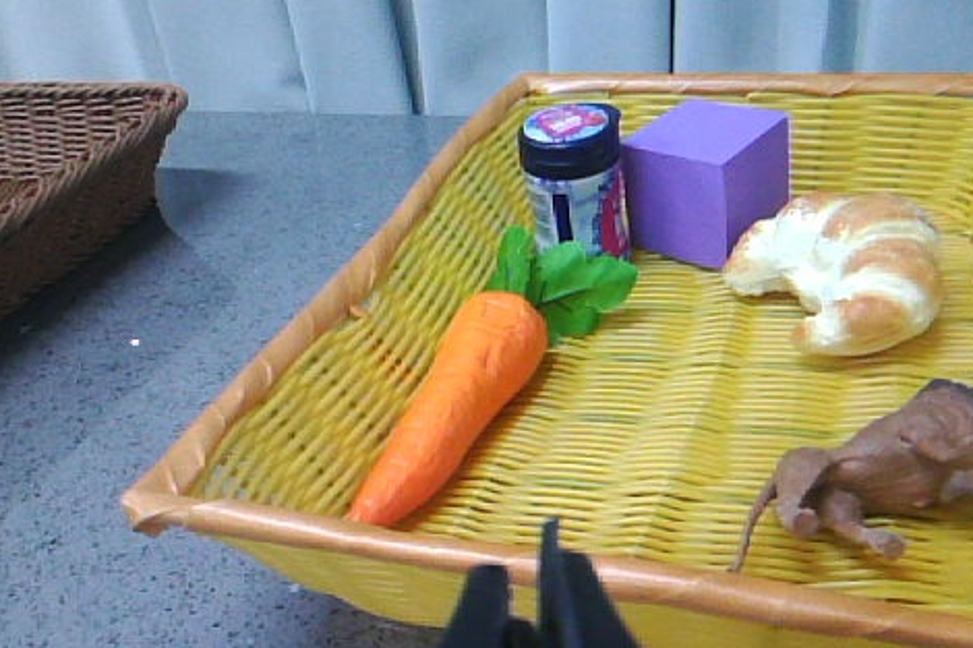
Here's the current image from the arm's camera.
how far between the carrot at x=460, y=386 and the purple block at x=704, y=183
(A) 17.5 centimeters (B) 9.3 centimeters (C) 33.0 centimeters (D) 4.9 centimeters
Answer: A
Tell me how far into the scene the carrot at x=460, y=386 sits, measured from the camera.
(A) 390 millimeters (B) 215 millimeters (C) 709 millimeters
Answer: A
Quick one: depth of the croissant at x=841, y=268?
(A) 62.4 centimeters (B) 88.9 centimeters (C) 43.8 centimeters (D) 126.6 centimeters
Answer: C
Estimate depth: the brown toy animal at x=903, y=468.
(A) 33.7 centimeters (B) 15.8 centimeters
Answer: A
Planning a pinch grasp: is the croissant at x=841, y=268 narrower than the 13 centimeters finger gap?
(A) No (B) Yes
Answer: B
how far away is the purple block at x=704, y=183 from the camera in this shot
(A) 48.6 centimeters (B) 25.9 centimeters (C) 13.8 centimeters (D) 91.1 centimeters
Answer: A
